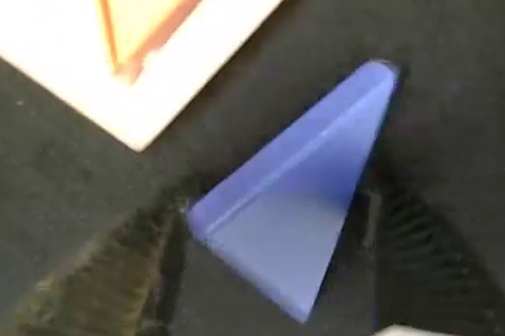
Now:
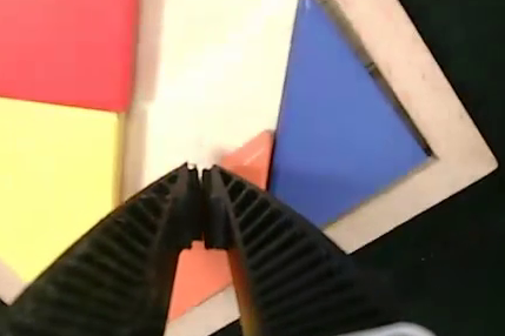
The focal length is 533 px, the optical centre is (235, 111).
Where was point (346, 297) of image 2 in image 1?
on the gripper
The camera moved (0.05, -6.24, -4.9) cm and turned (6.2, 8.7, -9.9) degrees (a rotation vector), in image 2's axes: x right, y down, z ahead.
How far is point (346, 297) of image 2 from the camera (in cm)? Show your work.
Same point in image 1: it moves with the camera, so can't triangulate
Depth ~ 8.9 cm
